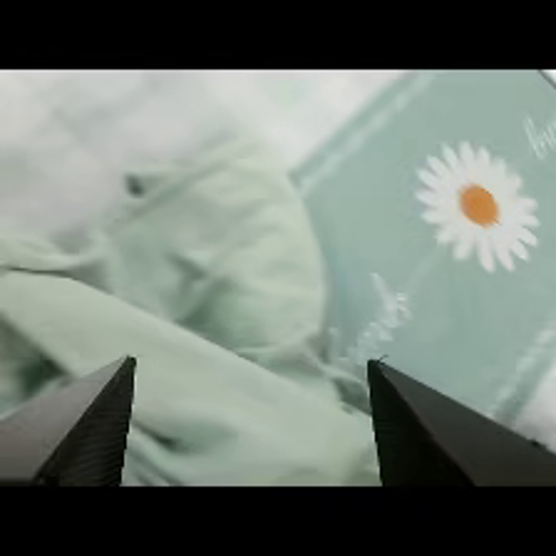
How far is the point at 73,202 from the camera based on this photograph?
43.4cm

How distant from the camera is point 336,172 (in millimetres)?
495

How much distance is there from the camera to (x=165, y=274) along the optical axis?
0.432 metres

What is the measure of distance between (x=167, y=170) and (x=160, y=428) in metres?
0.195

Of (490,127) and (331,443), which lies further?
(490,127)

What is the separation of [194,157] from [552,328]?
1.082 feet

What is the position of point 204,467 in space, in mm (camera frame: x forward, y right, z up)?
(381, -35, -116)

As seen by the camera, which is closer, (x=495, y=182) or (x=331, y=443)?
(x=331, y=443)

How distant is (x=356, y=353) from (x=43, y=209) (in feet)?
0.833

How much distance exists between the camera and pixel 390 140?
0.518 m

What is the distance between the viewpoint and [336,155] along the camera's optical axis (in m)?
0.500

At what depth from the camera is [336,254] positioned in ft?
1.559

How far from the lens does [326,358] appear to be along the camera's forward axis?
0.447 metres

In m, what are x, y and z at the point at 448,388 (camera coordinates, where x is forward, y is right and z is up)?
(0.465, 0.147, -0.079)

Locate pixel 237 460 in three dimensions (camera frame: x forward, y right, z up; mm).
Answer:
(385, -14, -112)

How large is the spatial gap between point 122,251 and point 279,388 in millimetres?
149

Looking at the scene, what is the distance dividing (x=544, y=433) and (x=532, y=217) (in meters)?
0.189

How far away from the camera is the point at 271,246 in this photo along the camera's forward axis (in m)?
0.461

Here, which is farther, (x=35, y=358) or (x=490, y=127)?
(x=490, y=127)

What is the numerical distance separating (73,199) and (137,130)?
0.076 metres

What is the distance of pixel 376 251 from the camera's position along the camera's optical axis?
1.587ft
